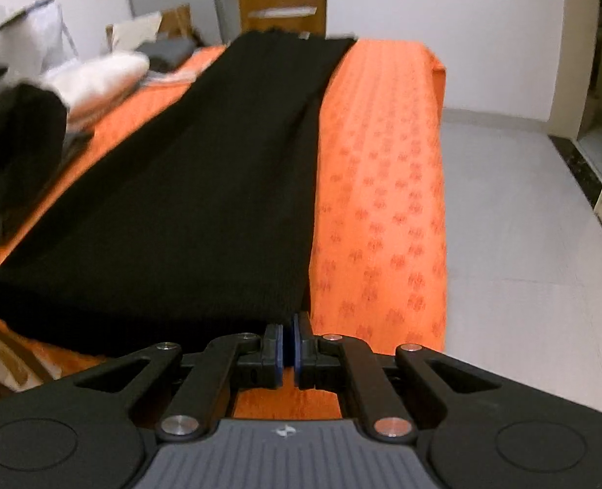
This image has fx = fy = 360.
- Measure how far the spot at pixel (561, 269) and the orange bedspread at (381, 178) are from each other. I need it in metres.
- 1.267 m
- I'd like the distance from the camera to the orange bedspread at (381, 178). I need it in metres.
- 0.321 m
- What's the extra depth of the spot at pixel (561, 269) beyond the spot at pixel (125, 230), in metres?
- 0.917 m
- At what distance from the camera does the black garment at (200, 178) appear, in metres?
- 0.285 m
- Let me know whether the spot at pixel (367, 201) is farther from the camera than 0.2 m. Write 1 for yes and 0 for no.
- 1
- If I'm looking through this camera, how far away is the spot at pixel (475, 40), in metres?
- 1.692 m
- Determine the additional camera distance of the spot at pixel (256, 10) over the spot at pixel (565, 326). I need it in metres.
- 0.335 m
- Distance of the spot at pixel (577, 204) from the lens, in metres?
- 1.409 m
